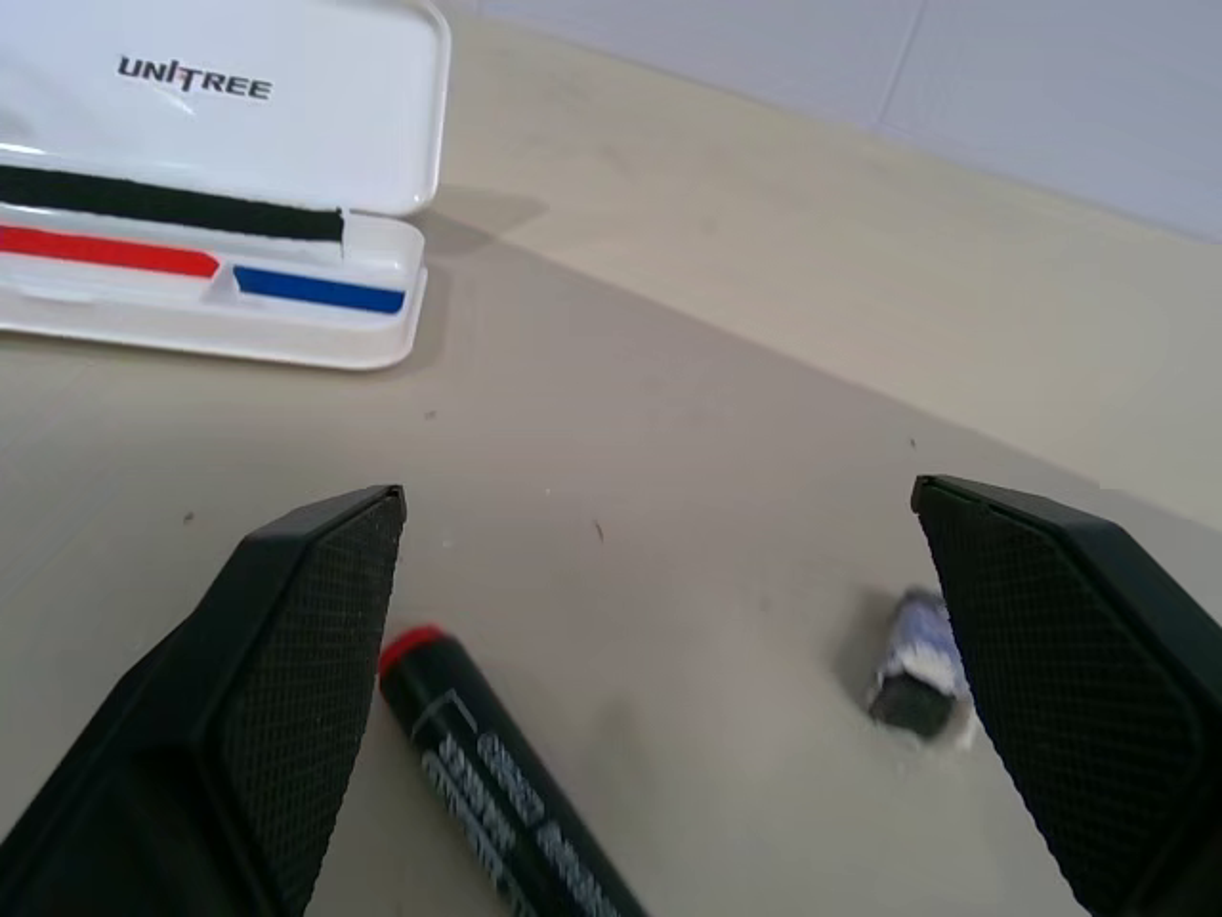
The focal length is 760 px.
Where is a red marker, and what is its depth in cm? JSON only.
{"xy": [501, 791], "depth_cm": 13.7}
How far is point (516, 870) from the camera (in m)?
0.129
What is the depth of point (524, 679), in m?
0.171
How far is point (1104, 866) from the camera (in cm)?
6.6
